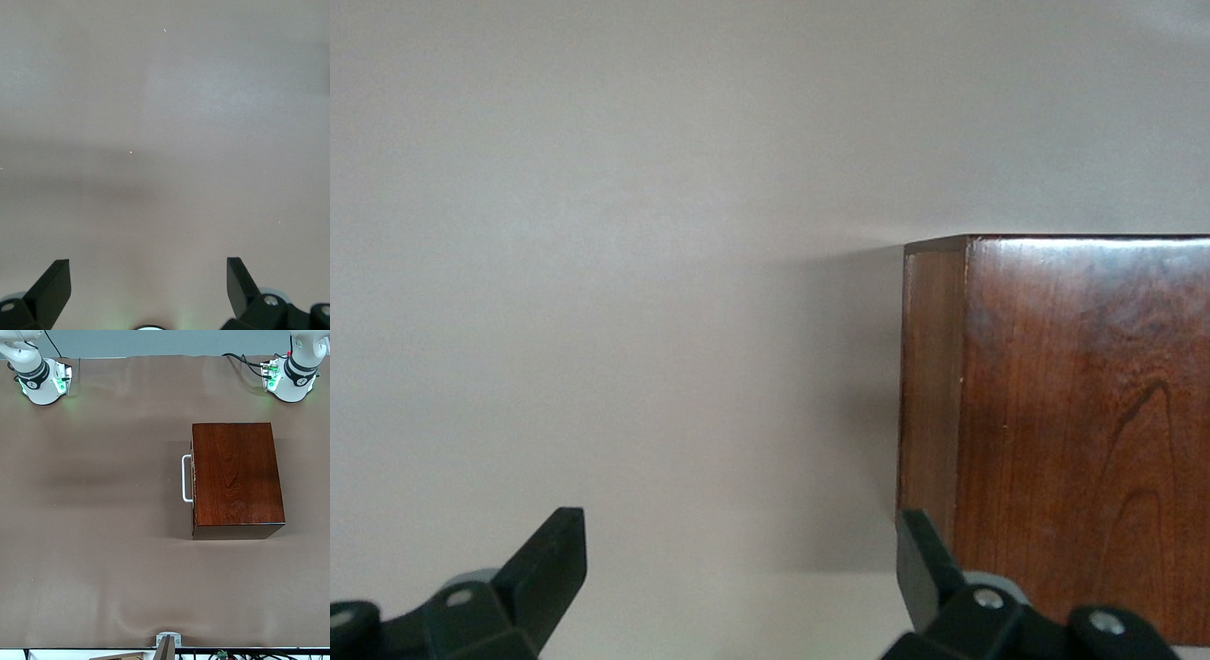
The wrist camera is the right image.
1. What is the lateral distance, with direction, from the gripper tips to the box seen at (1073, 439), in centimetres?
The left/right gap between the gripper fingers and the box seen at (1073, 439) measures 25.0 centimetres right.
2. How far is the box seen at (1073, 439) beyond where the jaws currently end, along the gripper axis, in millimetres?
Measured along the approach axis, the fingertips are short of the box seen at (1073, 439) by 259 millimetres.
